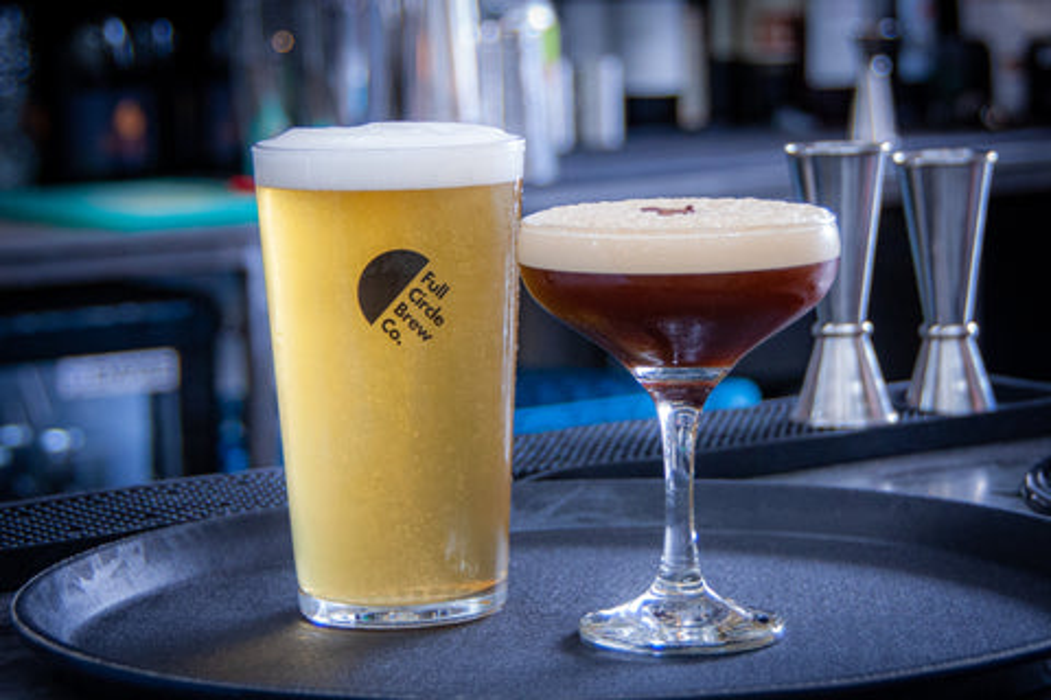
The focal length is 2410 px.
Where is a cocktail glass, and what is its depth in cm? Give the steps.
Location: (677, 357)
Edges: (677, 200), (677, 650)
Span in the image = 650 - 200 = 450 px
Real span ≈ 13.8 cm
Distance from the camera = focal length · real span / span in the image = 2410 · 13.8 / 450 = 73.9 cm
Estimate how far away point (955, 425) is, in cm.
99.6
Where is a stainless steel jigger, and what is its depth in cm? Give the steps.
Location: (848, 296)
Edges: (844, 141), (846, 427)
Span in the image = √((846 - 844)² + (427 - 141)²) = 286 px
Real span ≈ 12.1 cm
Distance from the camera = focal length · real span / span in the image = 2410 · 12.1 / 286 = 102.0 cm
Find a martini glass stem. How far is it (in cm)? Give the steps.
Location: (679, 565)
Edges: (677, 368), (679, 652)
Span in the image = √((679 - 677)² + (652 - 368)²) = 284 px
Real span ≈ 8.6 cm
Distance from the camera = focal length · real span / span in the image = 2410 · 8.6 / 284 = 73.0 cm
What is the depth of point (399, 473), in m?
0.738
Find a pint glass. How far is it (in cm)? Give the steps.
Location: (393, 364)
Edges: (384, 123), (401, 622)
Span in the image = √((401 - 384)² + (622 - 123)²) = 499 px
Real span ≈ 15.3 cm
Distance from the camera = focal length · real span / span in the image = 2410 · 15.3 / 499 = 73.9 cm
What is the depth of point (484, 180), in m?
0.735
